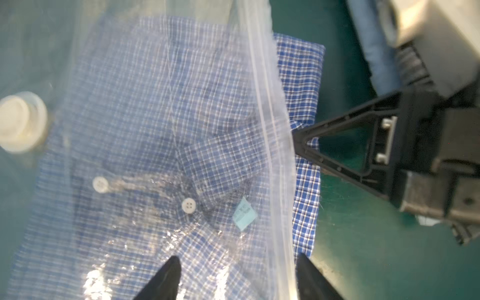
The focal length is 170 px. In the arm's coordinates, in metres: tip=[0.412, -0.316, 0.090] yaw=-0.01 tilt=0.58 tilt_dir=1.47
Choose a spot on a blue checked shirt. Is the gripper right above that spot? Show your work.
Blue checked shirt: at (298, 64)
Spot straight below the gripper: (234, 215)
Offset right in the picture ≈ 0.066 m
Offset up in the picture ≈ 0.141 m
Picture right, in the arm's axes = (cos(yaw), sin(yaw)) = (cos(-0.01), sin(-0.01)) = (1.000, -0.010)
Picture up, in the arm's axes = (-sin(yaw), cos(yaw)) = (0.010, 1.000)
Move = offset right × picture right + offset up × picture up = 0.066 × (1.000, -0.010) + 0.141 × (0.010, 1.000) = (0.067, 0.140) m
New position = tip + move = (0.412, -0.316) + (0.067, 0.140) = (0.479, -0.176) m
Distance to move = √(0.067² + 0.140²) = 0.155 m
Lined up (within 0.02 m)? 0.155 ≥ 0.02, so no
